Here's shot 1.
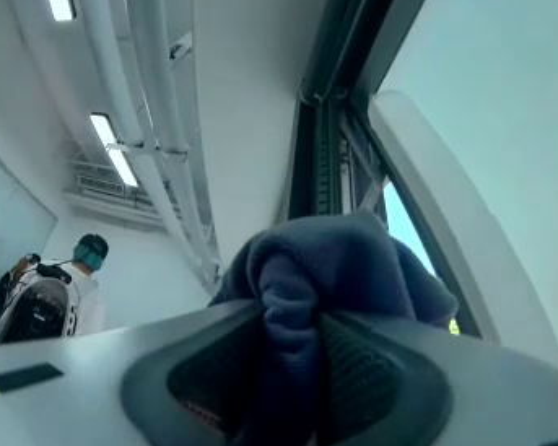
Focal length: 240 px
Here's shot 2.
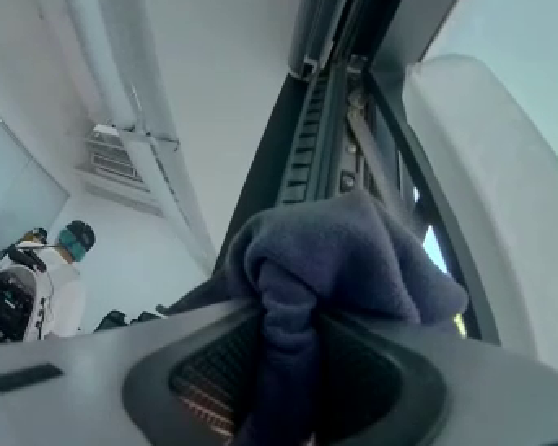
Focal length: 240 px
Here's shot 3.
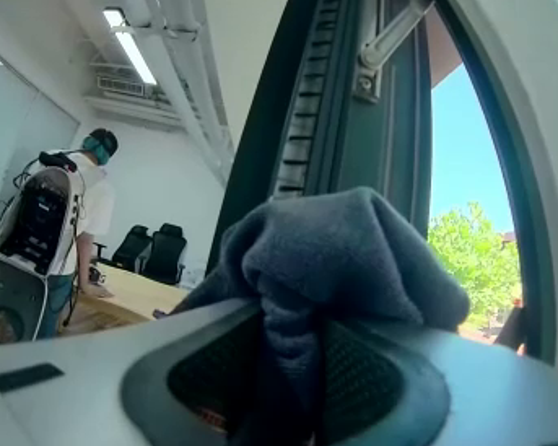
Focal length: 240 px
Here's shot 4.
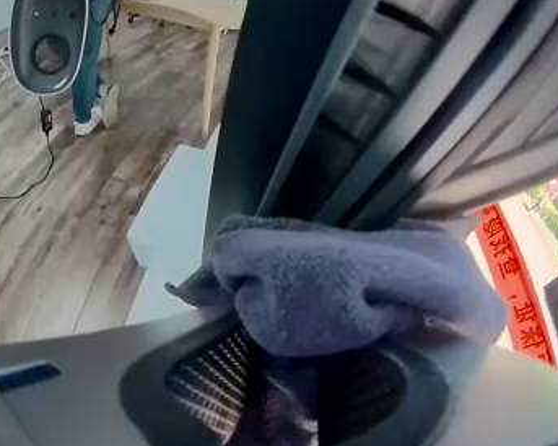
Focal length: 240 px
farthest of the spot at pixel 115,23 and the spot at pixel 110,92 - The spot at pixel 110,92
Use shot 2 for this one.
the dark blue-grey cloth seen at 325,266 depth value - 96mm
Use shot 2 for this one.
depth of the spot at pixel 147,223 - 3786mm
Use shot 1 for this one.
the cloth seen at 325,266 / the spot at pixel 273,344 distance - 42mm
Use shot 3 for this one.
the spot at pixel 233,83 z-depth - 817mm
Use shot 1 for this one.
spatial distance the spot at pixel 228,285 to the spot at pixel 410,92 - 377mm
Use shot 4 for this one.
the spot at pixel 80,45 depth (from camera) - 826mm
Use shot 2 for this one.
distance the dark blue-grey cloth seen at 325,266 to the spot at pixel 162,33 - 448mm
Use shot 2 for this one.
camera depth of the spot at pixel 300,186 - 150mm
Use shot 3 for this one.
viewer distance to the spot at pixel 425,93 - 168mm
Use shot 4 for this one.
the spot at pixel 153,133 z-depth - 1457mm
